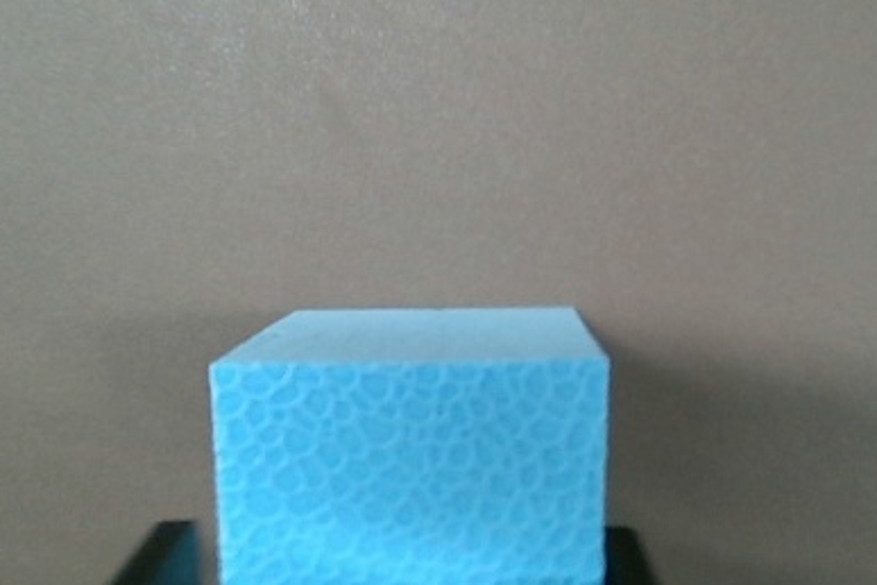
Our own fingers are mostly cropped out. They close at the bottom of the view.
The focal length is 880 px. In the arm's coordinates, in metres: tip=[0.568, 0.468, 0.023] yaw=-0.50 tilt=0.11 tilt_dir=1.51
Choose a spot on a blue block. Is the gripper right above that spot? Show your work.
Blue block: pixel (413, 522)
Where the gripper would land: (403, 560)
Error right in the picture ≈ 0.005 m
Error up in the picture ≈ 0.019 m
Picture right, in the arm's axes = (cos(yaw), sin(yaw)) = (cos(-0.50), sin(-0.50)) = (0.878, -0.479)
Picture up, in the arm's axes = (-sin(yaw), cos(yaw)) = (0.479, 0.878)
Move = error right * picture right + error up * picture up = 0.005 * (0.878, -0.479) + 0.019 * (0.479, 0.878) = (0.013, 0.014) m
Target = tip + move = (0.568, 0.468) + (0.013, 0.014) = (0.581, 0.482) m
Distance to move = sqrt(0.013^2 + 0.014^2) = 0.019 m
Lined up (within 0.02 m)? 0.019 < 0.02, so yes
